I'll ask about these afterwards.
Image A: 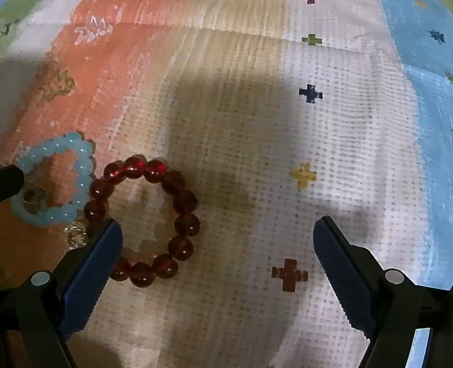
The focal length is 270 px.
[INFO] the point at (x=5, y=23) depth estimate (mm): 212
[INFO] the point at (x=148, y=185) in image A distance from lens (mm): 153
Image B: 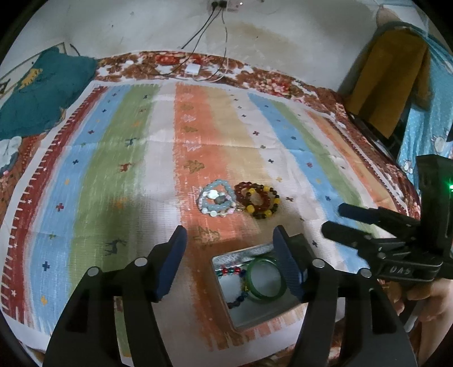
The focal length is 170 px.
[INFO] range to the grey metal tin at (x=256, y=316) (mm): 191
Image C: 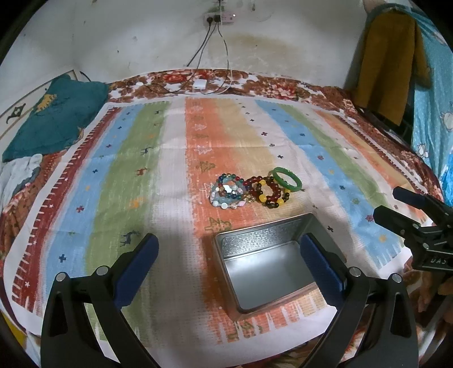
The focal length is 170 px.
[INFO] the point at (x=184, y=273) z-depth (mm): 207
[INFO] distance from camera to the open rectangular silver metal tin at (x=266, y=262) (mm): 231
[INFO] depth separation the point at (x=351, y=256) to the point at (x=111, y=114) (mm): 318
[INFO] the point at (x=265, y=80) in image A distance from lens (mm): 174
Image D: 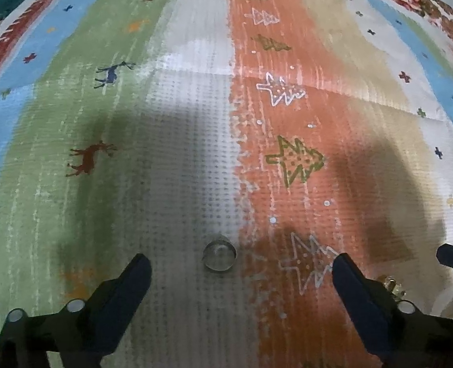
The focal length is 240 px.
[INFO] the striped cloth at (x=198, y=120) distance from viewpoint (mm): 167
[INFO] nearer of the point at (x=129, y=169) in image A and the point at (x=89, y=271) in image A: point at (x=89, y=271) in image A
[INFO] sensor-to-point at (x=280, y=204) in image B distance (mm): 343
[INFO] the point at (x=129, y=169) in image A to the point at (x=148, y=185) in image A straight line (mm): 16
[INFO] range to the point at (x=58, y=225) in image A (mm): 145
